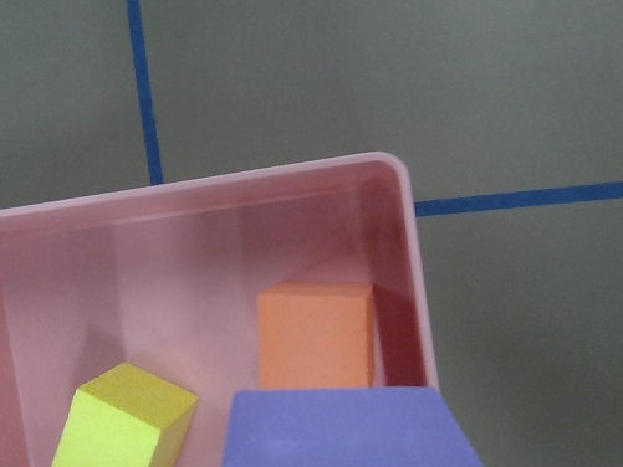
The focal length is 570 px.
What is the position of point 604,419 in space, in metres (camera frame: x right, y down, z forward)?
(0.174, 0.110, 0.340)

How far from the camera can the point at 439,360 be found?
1.167 feet

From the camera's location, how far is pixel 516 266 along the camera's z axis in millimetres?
347

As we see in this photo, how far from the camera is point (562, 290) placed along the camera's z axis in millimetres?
343

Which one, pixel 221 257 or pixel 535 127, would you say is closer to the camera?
pixel 535 127

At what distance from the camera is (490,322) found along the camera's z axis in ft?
1.150

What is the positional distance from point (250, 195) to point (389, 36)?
0.431ft

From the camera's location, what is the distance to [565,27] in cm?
34.1

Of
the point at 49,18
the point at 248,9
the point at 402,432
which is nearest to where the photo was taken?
the point at 402,432

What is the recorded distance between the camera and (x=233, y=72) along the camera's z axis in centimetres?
37.7

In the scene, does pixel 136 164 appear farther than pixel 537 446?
Yes

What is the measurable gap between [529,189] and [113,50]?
28.7 cm

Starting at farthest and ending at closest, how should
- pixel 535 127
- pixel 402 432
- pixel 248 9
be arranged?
1. pixel 248 9
2. pixel 535 127
3. pixel 402 432

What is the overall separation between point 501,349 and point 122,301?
250mm

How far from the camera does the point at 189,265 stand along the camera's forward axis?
381 mm

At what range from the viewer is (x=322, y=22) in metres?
0.366

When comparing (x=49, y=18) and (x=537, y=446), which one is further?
(x=49, y=18)

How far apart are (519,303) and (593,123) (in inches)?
4.48

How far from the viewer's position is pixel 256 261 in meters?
0.373

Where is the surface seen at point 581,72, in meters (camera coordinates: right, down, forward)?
(0.157, -0.094, 0.339)

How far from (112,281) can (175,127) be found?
0.115 m

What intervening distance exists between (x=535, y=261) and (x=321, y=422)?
24.7 cm

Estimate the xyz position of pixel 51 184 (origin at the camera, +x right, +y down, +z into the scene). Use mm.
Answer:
(-184, -35, 404)
